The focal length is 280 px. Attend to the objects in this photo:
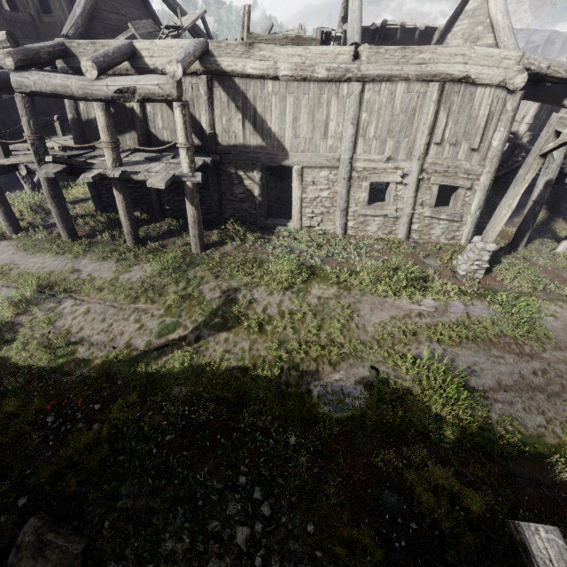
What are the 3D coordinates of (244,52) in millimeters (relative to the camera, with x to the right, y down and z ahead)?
(-1161, -6951, 8539)

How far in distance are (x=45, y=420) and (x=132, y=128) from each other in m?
9.30

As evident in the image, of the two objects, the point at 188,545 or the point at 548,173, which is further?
the point at 548,173

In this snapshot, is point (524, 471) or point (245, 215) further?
point (245, 215)

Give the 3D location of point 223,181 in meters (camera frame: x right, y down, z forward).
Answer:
(-2.27, -3.89, 10.77)

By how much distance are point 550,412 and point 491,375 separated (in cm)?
118

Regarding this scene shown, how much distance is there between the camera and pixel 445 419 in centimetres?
575

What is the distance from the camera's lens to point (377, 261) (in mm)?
10133

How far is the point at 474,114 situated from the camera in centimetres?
890

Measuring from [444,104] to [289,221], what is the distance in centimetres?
629

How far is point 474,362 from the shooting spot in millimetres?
6844

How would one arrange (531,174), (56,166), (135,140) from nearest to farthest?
(531,174), (56,166), (135,140)

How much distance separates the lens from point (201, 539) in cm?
433

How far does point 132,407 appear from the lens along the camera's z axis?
5.73 metres

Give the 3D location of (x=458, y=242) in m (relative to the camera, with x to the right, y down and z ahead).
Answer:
(6.99, -1.65, 11.33)

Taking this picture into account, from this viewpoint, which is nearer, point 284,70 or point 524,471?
point 524,471

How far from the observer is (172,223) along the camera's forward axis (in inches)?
448

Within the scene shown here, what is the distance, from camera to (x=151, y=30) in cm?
1030

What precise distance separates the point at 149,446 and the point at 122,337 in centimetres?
279

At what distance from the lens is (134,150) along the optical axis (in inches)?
392

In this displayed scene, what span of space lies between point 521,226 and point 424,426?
9464mm

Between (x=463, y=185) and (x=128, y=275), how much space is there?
1163 centimetres

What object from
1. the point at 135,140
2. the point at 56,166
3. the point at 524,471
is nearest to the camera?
the point at 524,471
